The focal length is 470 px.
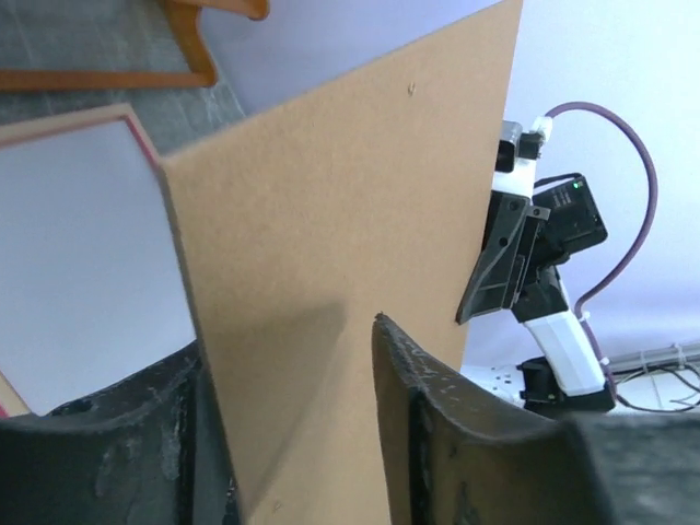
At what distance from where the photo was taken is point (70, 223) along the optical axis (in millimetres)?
502

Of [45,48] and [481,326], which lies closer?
[45,48]

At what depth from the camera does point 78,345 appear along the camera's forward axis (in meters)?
0.469

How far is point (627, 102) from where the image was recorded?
0.750 metres

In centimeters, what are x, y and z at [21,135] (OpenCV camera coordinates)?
(-34.3, -13.3, 47.2)

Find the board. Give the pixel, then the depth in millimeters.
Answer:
(348, 197), 145 millimeters

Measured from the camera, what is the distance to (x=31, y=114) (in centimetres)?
49.8

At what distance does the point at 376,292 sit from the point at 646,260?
826mm

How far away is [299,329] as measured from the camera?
0.438ft

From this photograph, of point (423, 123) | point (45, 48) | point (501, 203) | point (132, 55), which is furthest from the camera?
point (132, 55)

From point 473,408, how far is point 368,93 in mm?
101

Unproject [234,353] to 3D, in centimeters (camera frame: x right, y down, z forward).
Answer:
(-2.7, 2.1, 10.7)

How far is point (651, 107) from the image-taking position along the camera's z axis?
744mm

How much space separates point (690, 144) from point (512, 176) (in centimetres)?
52.5

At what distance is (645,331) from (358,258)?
0.921 metres

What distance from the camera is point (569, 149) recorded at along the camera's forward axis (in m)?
0.805

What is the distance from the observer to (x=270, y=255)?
0.112 metres

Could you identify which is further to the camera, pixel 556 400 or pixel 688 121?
pixel 688 121
